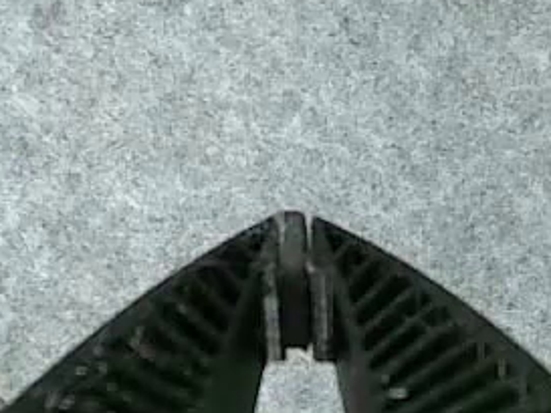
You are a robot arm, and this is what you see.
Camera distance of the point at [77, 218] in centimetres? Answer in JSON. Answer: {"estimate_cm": 25.3}
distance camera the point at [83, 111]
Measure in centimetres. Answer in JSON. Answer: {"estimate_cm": 24.8}
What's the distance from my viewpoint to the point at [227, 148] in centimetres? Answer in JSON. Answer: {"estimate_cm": 23.8}
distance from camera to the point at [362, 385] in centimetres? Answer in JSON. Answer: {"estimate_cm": 10.5}
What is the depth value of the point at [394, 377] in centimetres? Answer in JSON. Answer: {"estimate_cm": 10.4}
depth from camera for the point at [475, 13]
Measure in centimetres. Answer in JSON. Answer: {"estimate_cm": 21.2}
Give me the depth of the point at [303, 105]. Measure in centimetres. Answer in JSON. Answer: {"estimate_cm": 23.0}
